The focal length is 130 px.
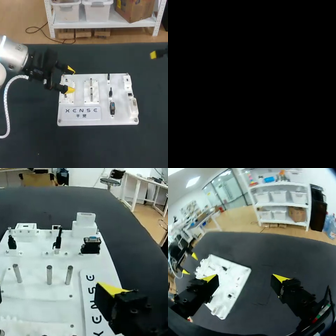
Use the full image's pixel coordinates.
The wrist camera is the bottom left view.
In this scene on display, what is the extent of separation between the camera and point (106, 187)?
9.100 ft

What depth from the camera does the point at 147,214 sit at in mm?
2686

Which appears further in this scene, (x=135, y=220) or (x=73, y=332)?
(x=135, y=220)

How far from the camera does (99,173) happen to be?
2.58 metres

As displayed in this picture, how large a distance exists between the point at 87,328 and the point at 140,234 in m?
0.33

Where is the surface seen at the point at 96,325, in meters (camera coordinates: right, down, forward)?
(0.025, 0.106, 0.169)

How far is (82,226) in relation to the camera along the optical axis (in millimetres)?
312

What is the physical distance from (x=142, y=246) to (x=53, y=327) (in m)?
0.30

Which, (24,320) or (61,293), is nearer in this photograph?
(24,320)

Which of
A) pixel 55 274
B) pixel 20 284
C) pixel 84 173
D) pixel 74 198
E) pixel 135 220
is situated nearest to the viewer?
pixel 20 284

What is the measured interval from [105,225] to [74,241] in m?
0.14

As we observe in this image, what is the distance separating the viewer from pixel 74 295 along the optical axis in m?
0.20

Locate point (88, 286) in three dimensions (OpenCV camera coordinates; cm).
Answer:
(1.0, 5.9, 22.1)

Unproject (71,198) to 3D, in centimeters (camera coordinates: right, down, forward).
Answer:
(-4.7, -23.7, 55.3)

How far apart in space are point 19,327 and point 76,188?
736 millimetres

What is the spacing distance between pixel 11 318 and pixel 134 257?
28.3 centimetres

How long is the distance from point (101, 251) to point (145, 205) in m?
3.60

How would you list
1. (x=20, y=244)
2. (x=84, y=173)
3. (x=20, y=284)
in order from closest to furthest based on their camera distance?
(x=20, y=284), (x=20, y=244), (x=84, y=173)

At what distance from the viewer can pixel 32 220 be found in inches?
14.65

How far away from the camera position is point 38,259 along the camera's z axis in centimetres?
24.9

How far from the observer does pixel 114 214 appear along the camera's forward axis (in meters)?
0.48

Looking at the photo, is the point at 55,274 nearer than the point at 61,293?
No

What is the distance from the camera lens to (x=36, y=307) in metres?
0.17
